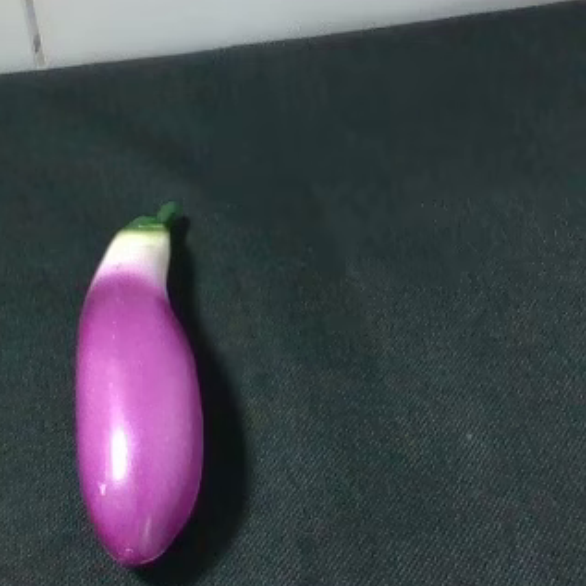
how wide the eggplant is (metres)? Number only.

0.050

How far off is the eggplant from whoever took this picture (metres)? Number only.

0.436

